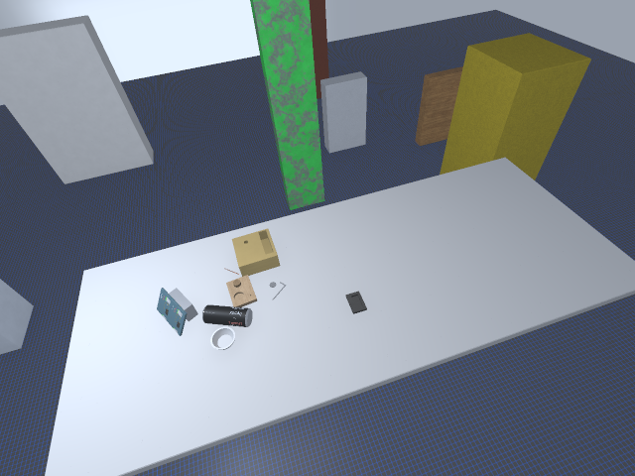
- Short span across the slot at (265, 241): 2.7 cm
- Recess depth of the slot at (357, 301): 0.6 cm
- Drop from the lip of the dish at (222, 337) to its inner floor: 2.0 cm
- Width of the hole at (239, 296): 3.1 cm
